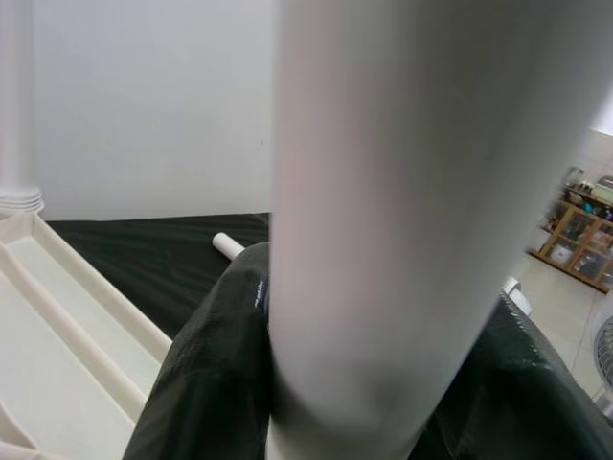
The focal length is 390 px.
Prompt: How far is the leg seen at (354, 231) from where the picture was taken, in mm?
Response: 54mm

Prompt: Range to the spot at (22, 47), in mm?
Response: 373mm

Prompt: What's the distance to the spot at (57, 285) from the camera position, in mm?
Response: 372mm

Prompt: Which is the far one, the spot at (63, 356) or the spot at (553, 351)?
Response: the spot at (63, 356)

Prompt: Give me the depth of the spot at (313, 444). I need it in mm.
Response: 63mm

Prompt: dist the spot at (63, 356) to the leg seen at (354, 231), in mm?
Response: 328mm

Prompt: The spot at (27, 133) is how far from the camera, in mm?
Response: 407mm

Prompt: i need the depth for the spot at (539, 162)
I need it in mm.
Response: 48mm

